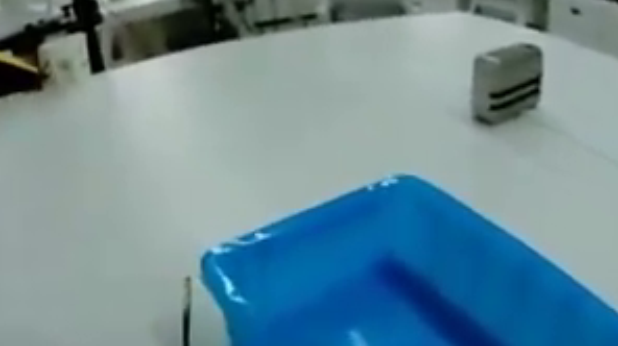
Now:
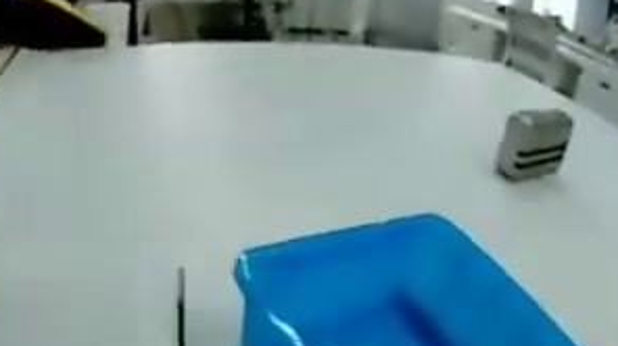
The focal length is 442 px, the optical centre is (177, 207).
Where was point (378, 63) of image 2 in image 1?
[343, 39]
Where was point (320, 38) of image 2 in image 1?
[287, 26]
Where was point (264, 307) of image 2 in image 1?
[241, 302]
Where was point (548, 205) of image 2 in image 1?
[531, 141]
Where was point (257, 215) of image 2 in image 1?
[235, 215]
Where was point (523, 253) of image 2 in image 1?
[512, 195]
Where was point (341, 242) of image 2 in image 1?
[308, 226]
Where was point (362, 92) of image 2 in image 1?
[327, 71]
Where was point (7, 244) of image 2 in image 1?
[0, 291]
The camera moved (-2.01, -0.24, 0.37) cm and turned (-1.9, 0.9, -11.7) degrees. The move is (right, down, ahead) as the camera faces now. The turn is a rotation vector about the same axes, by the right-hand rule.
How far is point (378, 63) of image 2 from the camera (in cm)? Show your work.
Match in image 1: (343, 39)
Lens distortion: too large to triangulate
Depth by eye ≈ 69.5 cm
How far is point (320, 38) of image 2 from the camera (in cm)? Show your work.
Match in image 1: (287, 26)
Lens distortion: too large to triangulate
Depth by eye ≈ 387.7 cm
